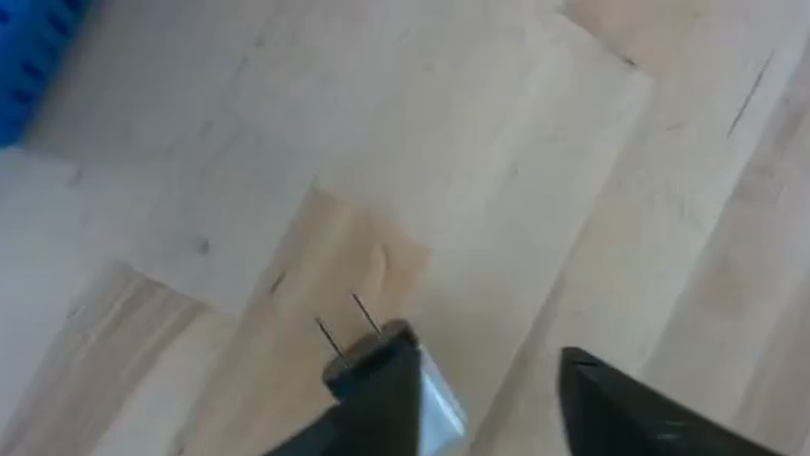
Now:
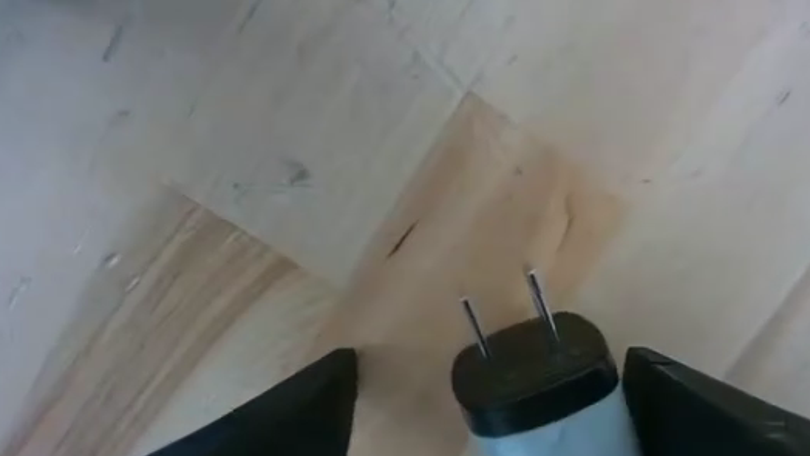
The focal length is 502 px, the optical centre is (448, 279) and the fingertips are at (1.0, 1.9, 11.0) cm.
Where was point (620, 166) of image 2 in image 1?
[419, 223]
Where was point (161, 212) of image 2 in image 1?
[111, 279]
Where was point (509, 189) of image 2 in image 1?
[346, 244]
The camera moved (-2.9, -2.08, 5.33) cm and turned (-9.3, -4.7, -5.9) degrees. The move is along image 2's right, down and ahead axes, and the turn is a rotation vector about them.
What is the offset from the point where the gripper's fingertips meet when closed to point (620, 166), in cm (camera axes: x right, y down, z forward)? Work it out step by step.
In image 1: (419, 223)
Lens distortion: small
With the camera's turn undone = (419, 223) rotated by (9.3, 4.7, 5.9) degrees = (470, 138)
Parallax in x = 470 − 620 = -150 px
Pixels from centre = 470 − 448 = 22 px
Depth = (focal length × move right − pixels from centre × move ahead) / parallax = (502 × (-2.9) − 22 × 5.33) / (-150) = (-1455.8 − 117.26) / (-150) = -1573.06 / (-150) = 10.5 cm
Right of the camera = (x − centre x) × depth / focal length = (620 − 448) × 10.5 / 502 = 3.6 cm
Down from the camera = (y − centre y) × depth / focal length = (166 − 279) × 10.5 / 502 = -2.4 cm
From the fingertips = (right, down, depth) − fingertips = (3.6, -2.4, 10.5) − (1.0, 1.9, 11.0) = (2.6, -4.3, -0.5) cm
Between the fingers? no
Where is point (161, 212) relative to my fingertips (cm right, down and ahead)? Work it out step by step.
In image 1: (111, 279)
Lens distortion: small
With the camera's turn undone = (111, 279) rotated by (9.3, 4.7, 5.9) degrees = (168, 167)
Parallax in y = 167 − 212 = -45 px
Pixels from centre = 167 − 279 = -112 px
Depth = (focal length × move down − pixels from centre × move ahead) / parallax = (502 × (-2.08) − (-112) × 5.33) / (-45) = (-1044.16 − (-596.96)) / (-45) = -447.2 / (-45) = 9.9 cm
Right of the camera = (x − centre x) × depth / focal length = (161 − 448) × 9.9 / 502 = -5.7 cm
Down from the camera = (y − centre y) × depth / focal length = (212 − 279) × 9.9 / 502 = -1.3 cm
From the fingertips = (right, down, depth) − fingertips = (-5.7, -1.3, 9.9) − (1.0, 1.9, 11.0) = (-6.7, -3.2, -1.1) cm
Between the fingers? no
